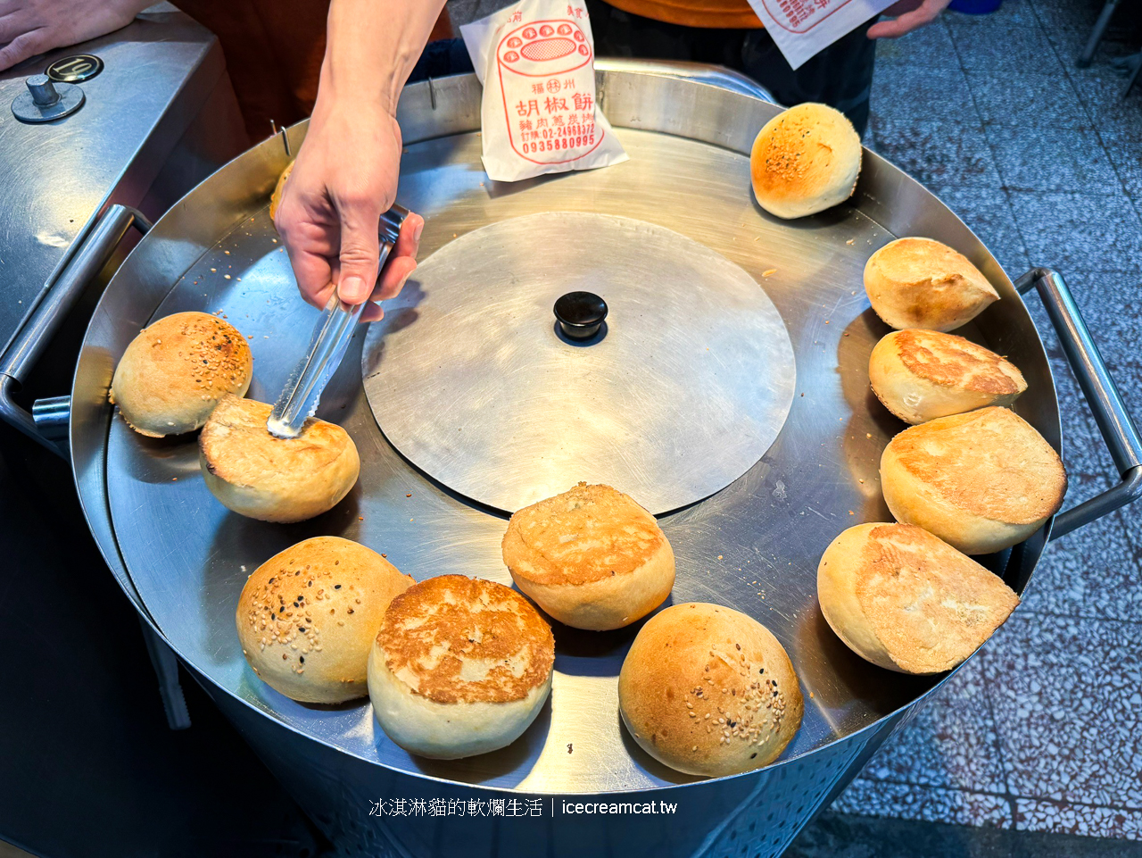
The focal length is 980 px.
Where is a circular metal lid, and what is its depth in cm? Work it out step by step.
Pixel: (591, 391)
Endpoints: (362, 360), (794, 370)
Size in the image = √((794 - 362)² + (370 - 360)²) = 432 px
True size ≈ 26.0 cm
Distance = focal length · true size / size in the image = 980 · 26.0 / 432 = 59.0 cm
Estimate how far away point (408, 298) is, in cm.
63.1
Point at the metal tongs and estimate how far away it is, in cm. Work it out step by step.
Pixel: (326, 345)
Endpoints: (277, 437), (401, 205)
Size in the image = √((401 - 277)² + (437 - 205)²) = 263 px
True size ≈ 15.0 cm
Distance = focal length · true size / size in the image = 980 · 15.0 / 263 = 55.9 cm
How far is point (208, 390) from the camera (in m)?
0.550
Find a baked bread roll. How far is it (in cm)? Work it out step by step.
Pixel: (908, 597)
Endpoints: (816, 570), (999, 625)
Size in the image = √((999 - 816)² + (625 - 570)²) = 191 px
True size ≈ 9.5 cm
Distance = focal length · true size / size in the image = 980 · 9.5 / 191 = 48.7 cm
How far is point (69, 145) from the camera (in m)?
0.695
